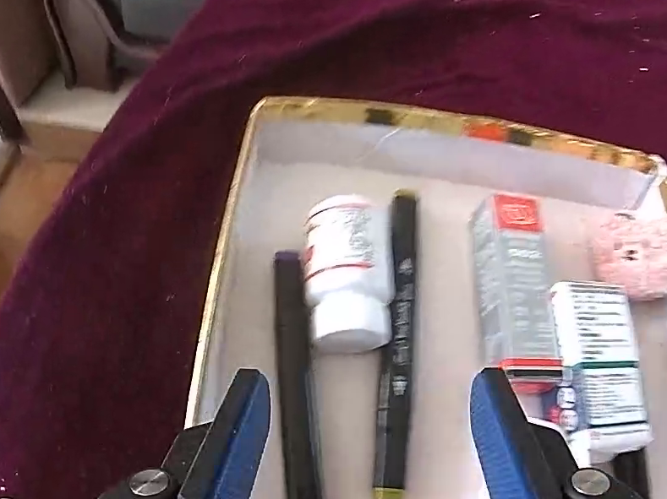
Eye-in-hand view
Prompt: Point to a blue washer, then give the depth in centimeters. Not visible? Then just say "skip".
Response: skip

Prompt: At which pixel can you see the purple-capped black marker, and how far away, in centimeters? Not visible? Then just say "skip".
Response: <299, 425>, 18.9 cm

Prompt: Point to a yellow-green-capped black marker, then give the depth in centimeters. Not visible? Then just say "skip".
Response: <396, 349>, 21.0 cm

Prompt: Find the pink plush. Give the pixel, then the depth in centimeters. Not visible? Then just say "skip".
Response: <642, 252>, 23.5 cm

